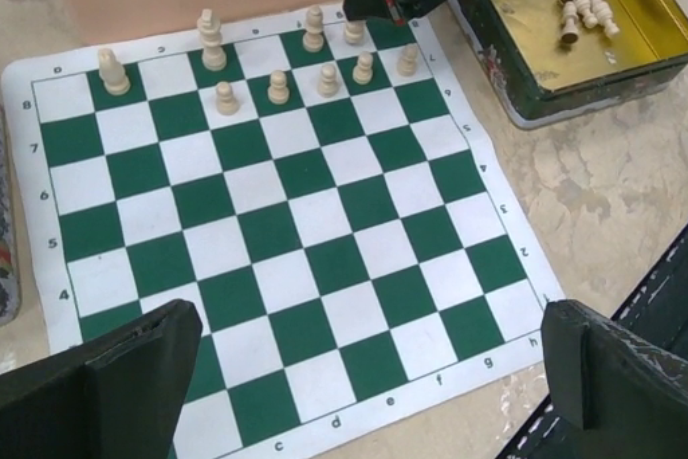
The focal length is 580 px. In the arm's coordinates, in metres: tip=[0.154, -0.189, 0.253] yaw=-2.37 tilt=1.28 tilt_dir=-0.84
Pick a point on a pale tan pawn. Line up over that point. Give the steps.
Pale tan pawn: pixel (113, 74)
Where the gripper would land: (333, 415)
Error right in the image ≈ -0.172 m
Error up in the image ≈ 0.223 m
Image right, in the arm's axes = (cos(yaw), sin(yaw)) = (cos(-2.37), sin(-2.37)) = (-0.717, -0.697)
Image up, in the arm's axes = (-sin(yaw), cos(yaw)) = (0.697, -0.717)
Move = error right × image right + error up × image up = -0.172 × (-0.717, -0.697) + 0.223 × (0.697, -0.717) = (0.279, -0.040) m
Goal = tip + move = (0.154, -0.189) + (0.279, -0.040) = (0.433, -0.229) m
Length of the move = √(0.279² + (-0.040)²) = 0.282 m
Lined up before the move (within 0.02 m)? 0.282 ≥ 0.02, so no
